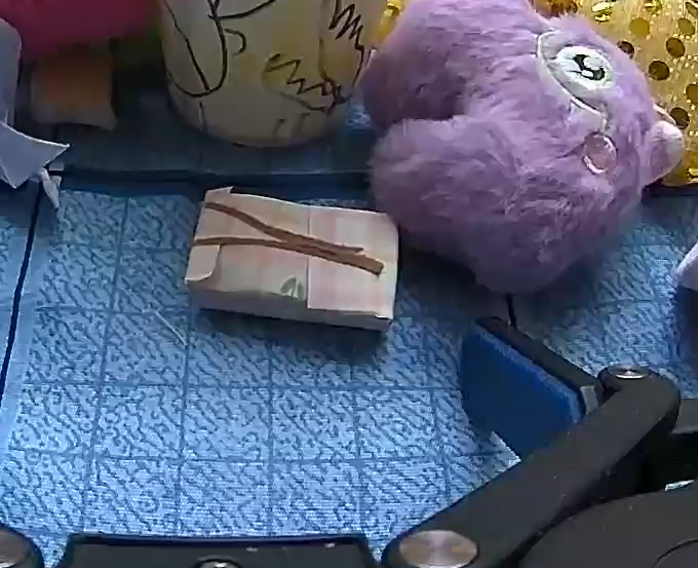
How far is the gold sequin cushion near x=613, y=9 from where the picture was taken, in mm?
It's 197 mm away.

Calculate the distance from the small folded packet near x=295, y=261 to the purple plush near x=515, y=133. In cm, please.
The distance is about 5 cm.

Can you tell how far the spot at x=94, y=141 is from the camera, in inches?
The depth is 7 in.

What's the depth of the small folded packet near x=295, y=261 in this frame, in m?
Around 0.16 m.

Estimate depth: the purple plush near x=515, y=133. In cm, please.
Roughly 16 cm.

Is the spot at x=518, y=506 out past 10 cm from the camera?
No.

